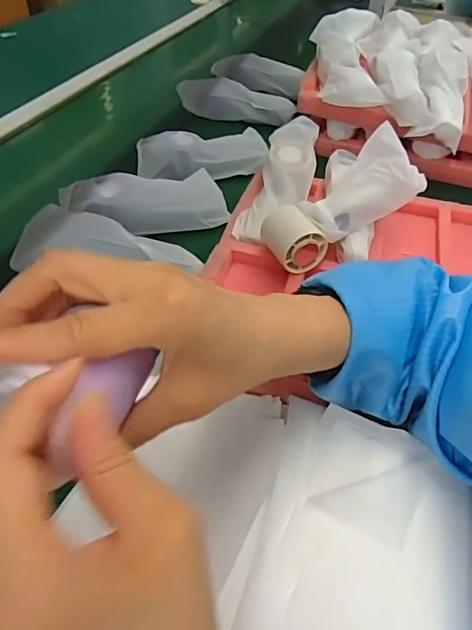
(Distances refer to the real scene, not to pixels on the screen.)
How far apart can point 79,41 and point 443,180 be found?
107.3cm

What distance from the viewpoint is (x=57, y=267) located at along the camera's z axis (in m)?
0.214

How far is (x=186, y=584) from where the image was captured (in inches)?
6.94

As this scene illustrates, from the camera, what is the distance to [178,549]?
17.7cm

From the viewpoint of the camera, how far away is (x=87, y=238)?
491 millimetres

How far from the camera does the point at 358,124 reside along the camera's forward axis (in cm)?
62.4

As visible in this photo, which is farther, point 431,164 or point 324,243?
point 431,164

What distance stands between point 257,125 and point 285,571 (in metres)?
0.638

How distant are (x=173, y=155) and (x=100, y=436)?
0.475 metres

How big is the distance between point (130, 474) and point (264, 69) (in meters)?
0.772

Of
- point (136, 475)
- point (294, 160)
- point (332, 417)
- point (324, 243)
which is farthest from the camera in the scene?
point (294, 160)

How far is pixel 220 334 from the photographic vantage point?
22.6 centimetres

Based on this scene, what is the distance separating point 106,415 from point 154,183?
1.368ft

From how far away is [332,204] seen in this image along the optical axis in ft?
1.535

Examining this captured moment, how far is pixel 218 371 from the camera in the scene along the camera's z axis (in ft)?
0.768

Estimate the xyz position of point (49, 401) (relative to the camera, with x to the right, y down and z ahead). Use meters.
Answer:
(-0.061, 0.027, 0.170)

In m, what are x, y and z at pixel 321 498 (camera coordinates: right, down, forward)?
(0.060, 0.122, 0.336)

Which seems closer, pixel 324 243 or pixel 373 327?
pixel 373 327

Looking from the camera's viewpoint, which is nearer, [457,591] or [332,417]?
[457,591]

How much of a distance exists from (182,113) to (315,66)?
23.4 cm

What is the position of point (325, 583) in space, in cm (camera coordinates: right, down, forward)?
(5.7, 15.9, 30.7)

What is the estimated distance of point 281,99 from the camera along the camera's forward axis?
0.710 metres

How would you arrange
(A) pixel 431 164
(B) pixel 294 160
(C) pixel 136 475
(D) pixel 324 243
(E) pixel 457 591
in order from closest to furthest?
1. (C) pixel 136 475
2. (E) pixel 457 591
3. (D) pixel 324 243
4. (B) pixel 294 160
5. (A) pixel 431 164
